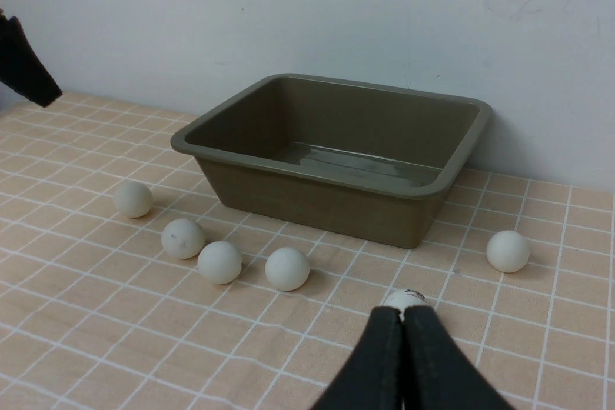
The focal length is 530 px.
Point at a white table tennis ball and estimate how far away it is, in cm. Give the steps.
Pixel: (508, 247)
Edges: (486, 251), (529, 251)
Size in pixels = 529 − 486 = 43 px
Real size ≈ 4.0 cm
Distance = focal length × real size ÷ size in pixels = 530 × 4.0 ÷ 43 = 49.3 cm
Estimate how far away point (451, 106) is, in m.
0.64
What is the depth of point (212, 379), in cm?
42.0
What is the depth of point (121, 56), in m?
0.83
